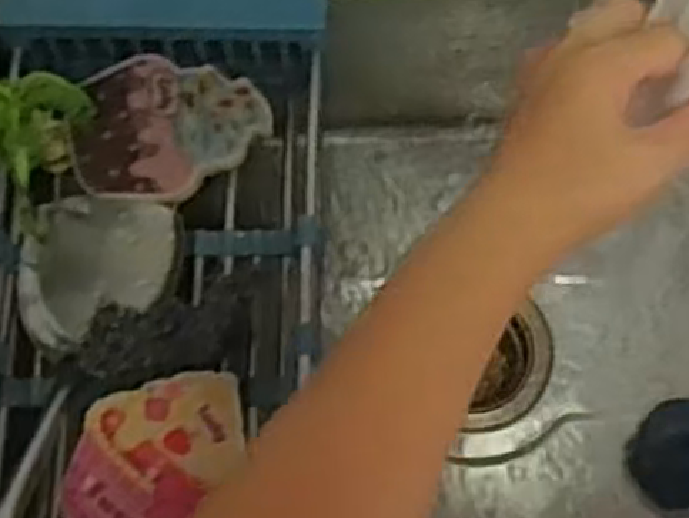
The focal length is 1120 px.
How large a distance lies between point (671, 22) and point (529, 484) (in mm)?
417

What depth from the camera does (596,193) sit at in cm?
43.8

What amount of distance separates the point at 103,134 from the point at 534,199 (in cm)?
34.9

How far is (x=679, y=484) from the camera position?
73.4 centimetres

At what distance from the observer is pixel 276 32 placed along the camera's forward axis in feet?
2.24

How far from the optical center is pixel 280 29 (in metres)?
0.68

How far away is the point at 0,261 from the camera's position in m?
0.67

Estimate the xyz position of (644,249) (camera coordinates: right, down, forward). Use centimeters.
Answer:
(21.9, -0.7, 81.2)

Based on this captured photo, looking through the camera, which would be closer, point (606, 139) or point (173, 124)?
point (606, 139)

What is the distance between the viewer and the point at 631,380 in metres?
0.79

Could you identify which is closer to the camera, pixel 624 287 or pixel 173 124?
pixel 173 124

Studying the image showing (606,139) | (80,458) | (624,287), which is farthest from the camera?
(624,287)

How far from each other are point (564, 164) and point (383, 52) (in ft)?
1.11

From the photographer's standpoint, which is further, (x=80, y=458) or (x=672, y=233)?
(x=672, y=233)

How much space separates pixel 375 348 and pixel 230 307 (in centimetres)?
29.4

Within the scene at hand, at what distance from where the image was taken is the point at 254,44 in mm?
692

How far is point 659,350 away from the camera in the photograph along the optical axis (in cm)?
79.6

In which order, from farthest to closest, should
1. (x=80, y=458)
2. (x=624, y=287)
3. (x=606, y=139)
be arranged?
(x=624, y=287) > (x=80, y=458) > (x=606, y=139)

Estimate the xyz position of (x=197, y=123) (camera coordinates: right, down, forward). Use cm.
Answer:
(-9.1, -8.4, 70.0)

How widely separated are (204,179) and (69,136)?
86mm

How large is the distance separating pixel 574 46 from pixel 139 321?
319 mm

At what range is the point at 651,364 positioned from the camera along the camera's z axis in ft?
2.60

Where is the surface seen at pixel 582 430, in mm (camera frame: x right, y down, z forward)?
(168, 120, 789)
